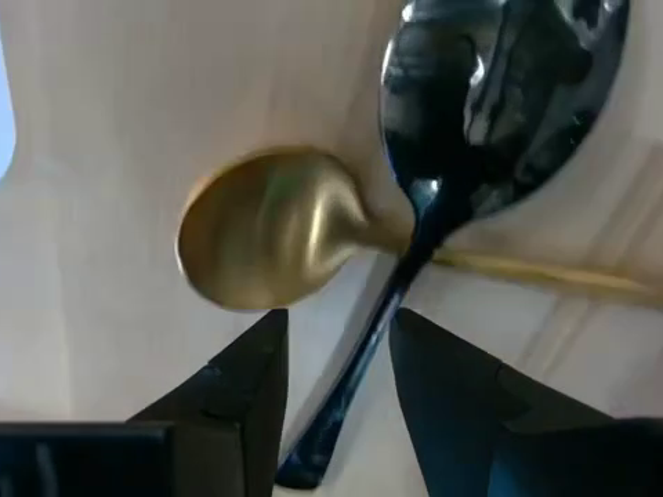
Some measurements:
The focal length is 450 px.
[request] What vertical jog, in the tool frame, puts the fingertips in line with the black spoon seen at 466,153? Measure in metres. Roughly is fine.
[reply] 0.04 up
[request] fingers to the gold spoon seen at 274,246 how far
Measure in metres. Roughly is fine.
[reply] 0.03
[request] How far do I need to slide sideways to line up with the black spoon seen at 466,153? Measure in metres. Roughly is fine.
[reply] 0.02 to the right
